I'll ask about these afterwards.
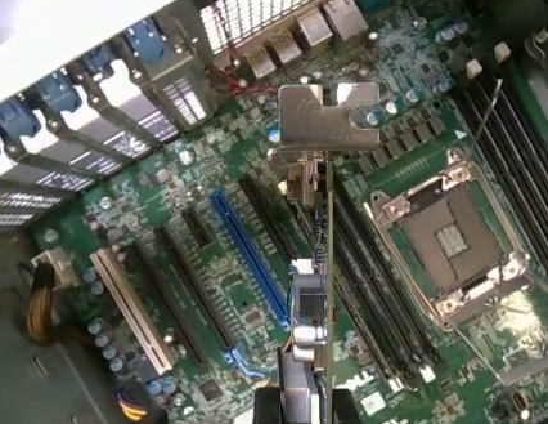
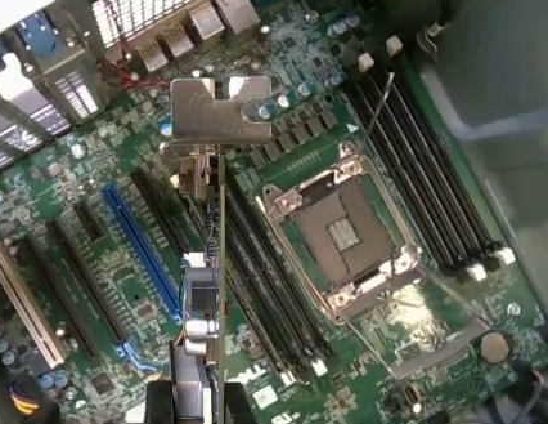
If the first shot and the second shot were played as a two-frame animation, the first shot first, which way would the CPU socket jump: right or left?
left
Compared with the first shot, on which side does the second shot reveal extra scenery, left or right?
right
